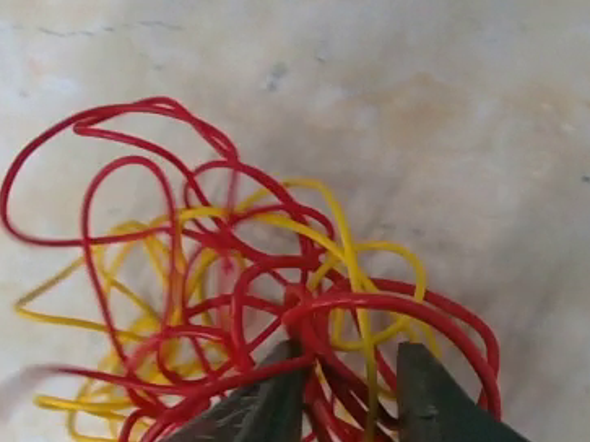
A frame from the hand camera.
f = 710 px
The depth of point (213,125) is 19.4 cm.
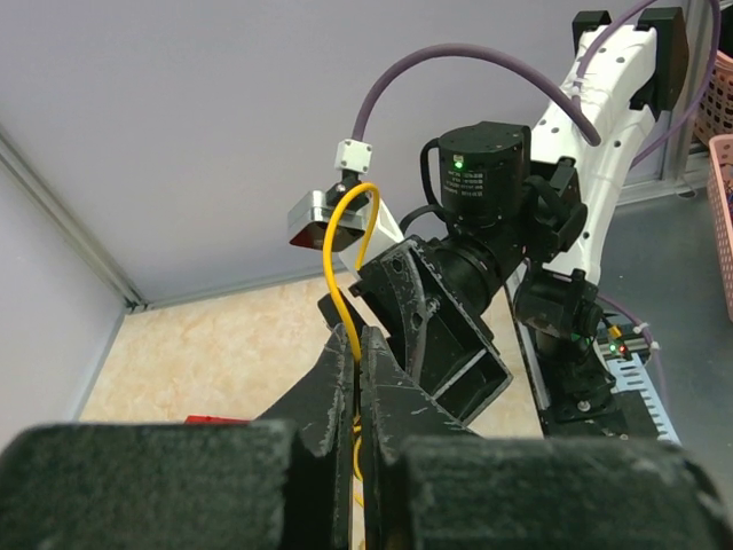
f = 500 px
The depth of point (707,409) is 54.5 cm.
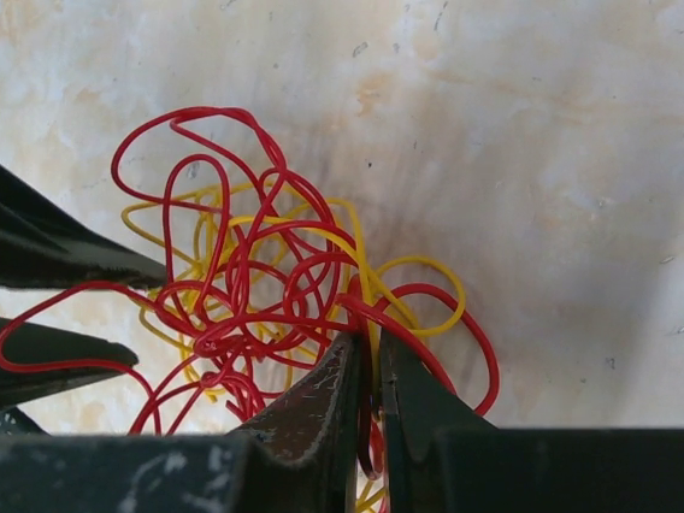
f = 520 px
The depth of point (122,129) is 23.8 cm.
